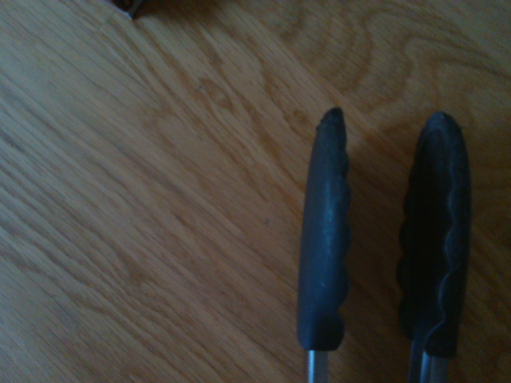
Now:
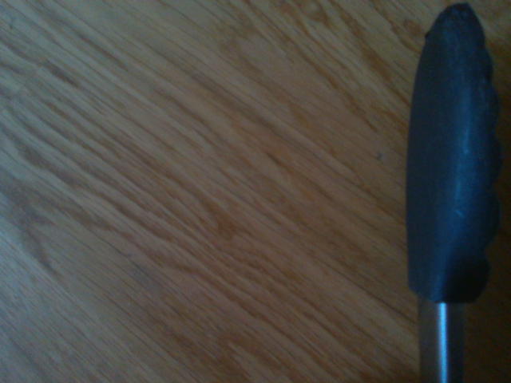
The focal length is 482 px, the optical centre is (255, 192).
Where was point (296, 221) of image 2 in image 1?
[195, 273]
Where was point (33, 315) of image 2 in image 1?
out of view
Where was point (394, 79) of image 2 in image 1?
[283, 158]
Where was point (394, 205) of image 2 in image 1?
[277, 264]
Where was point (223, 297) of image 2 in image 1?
[129, 335]
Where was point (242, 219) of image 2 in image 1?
[150, 269]
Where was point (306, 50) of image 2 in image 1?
[213, 131]
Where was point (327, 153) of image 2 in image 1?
[225, 217]
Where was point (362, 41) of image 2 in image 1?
[259, 126]
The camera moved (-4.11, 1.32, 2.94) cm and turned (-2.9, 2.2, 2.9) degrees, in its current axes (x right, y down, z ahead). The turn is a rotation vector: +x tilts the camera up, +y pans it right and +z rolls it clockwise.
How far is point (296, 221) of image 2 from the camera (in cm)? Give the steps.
Same point in image 1: (195, 273)
Lens distortion: small
With the camera's turn undone = (195, 273) rotated by (2.9, -2.2, -2.9) degrees = (180, 252)
Parallax in x = 180 - 296 = -116 px
Pixels from centre = 180 - 255 = -75 px
Depth = (focal length × move right - pixels from centre × move ahead) / parallax = (482 × (-4.11) - (-75) × 2.94) / (-116) = (-1981.02 - (-220.5)) / (-116) = -1760.52 / (-116) = 15.2 cm
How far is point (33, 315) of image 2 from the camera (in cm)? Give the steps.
Same point in image 1: out of view, so can't triangulate
Depth by eye ≈ 14.9 cm
